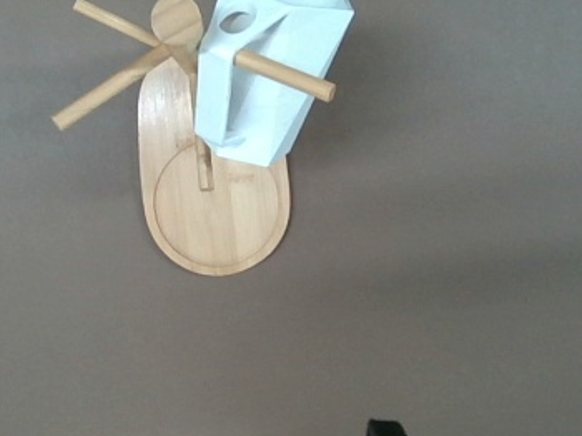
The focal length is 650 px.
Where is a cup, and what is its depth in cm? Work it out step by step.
Pixel: (261, 84)
Edges: (199, 47), (332, 85)
Size in the image = sqrt((332 - 199)**2 + (85 - 47)**2) = 138 px
Actual size ~ 7.4 cm
Distance = focal length * actual size / size in the image = 650 * 7.4 / 138 = 34.9 cm
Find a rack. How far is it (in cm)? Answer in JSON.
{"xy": [212, 225], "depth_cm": 61.2}
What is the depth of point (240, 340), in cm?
63.3
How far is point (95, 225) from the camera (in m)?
0.625
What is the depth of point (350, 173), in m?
0.610
